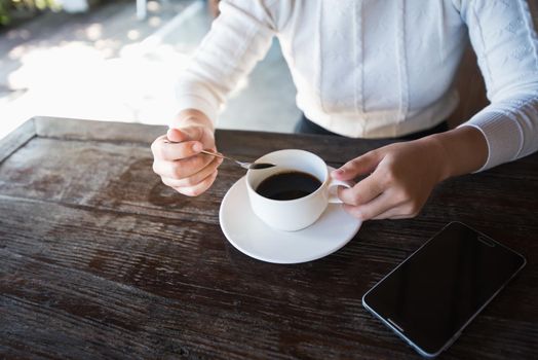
Between the metal spoon at (235,160) and the white coffee cup at (296,206), the distance is 12.4 centimetres.
The span of the black phone screen at (443,286) from edge to edge is 8.0 centimetres.
The object referred to as the white saucer at (280,240) is roughly 13.5 centimetres long.
To grasp the sleeve cuff at (497,137), the gripper must open about 7.0 centimetres.
The breadth of the white coffee cup at (296,206) is about 8.2 centimetres.
In real life, the metal spoon at (235,160) is about 12.4 centimetres long.
